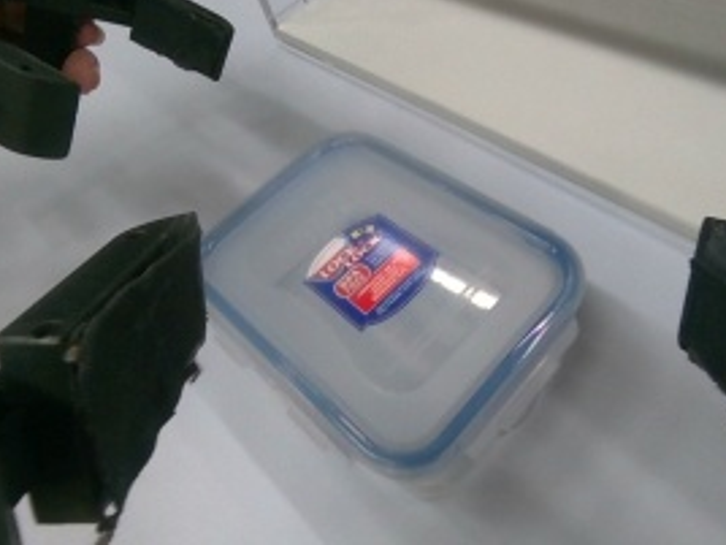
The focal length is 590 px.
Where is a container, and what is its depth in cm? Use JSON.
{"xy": [394, 294], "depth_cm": 18.6}
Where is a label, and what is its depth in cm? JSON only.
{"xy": [369, 269], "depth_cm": 19.4}
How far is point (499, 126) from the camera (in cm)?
27.7
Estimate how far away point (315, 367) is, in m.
0.18
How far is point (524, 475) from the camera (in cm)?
19.2
